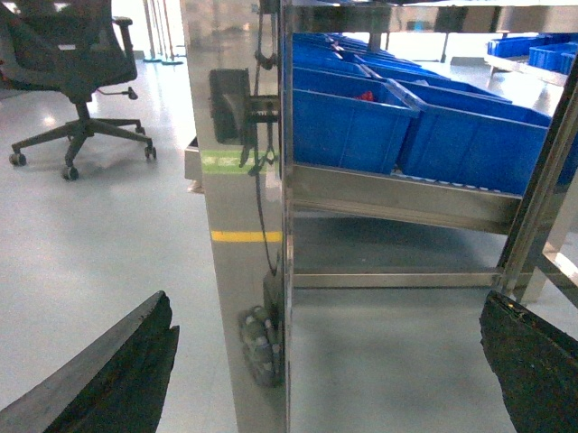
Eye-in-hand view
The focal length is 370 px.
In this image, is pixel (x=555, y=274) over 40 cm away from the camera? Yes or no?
yes
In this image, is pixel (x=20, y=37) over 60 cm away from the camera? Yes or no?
yes
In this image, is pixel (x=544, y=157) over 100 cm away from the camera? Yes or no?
no
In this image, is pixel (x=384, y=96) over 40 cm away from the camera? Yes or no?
yes
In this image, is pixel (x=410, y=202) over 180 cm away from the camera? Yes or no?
no
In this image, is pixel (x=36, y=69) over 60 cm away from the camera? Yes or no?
yes
